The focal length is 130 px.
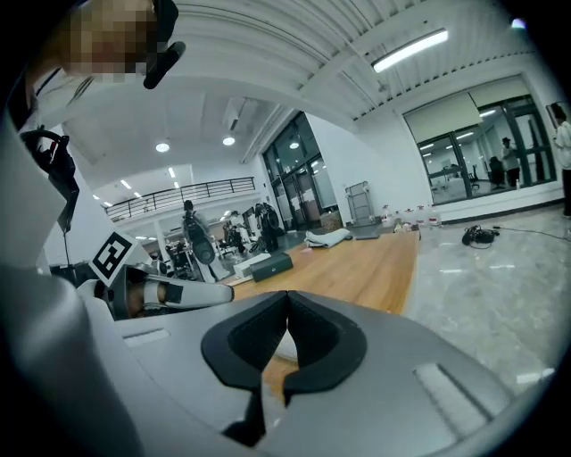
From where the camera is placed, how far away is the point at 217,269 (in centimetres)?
219.1

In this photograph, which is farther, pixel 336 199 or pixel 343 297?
pixel 336 199

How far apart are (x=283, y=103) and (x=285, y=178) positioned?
4.02 m

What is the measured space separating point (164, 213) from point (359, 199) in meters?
6.82

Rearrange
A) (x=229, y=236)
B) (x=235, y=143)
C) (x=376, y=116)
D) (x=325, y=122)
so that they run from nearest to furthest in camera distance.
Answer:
(x=376, y=116) → (x=325, y=122) → (x=229, y=236) → (x=235, y=143)

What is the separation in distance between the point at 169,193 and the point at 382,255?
22.392ft

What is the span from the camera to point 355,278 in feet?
1.54

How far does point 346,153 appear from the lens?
3079mm

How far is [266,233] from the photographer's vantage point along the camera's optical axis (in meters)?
3.25

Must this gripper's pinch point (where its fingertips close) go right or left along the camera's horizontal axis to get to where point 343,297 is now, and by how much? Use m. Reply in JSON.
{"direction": "right", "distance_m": 0.185}

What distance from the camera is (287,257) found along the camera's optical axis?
2.553ft

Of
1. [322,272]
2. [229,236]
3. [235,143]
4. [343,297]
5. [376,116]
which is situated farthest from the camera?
[235,143]

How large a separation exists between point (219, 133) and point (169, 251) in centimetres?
507.5

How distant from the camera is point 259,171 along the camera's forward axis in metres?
6.23

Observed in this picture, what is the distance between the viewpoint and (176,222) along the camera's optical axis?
14.760 ft

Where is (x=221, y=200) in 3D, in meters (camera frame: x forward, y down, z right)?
(5.668, -1.104, -3.033)

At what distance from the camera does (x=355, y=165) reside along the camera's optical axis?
3003mm

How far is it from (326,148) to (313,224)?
8.771ft

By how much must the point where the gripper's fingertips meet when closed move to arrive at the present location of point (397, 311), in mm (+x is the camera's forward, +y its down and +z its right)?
(135, 161, 274)

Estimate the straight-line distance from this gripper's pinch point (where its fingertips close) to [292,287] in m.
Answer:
0.51

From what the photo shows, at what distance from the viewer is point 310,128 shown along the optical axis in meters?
3.97

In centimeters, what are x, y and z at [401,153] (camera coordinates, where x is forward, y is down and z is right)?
(213.5, -150.5, 235.4)

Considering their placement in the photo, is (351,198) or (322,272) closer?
(322,272)

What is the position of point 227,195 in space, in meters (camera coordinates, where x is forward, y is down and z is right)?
(5.768, -1.363, -2.825)

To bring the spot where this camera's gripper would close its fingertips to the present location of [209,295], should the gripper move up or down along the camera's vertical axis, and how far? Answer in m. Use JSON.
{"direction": "down", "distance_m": 0.029}

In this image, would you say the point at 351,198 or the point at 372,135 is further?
the point at 351,198

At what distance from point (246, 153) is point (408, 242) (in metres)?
6.79
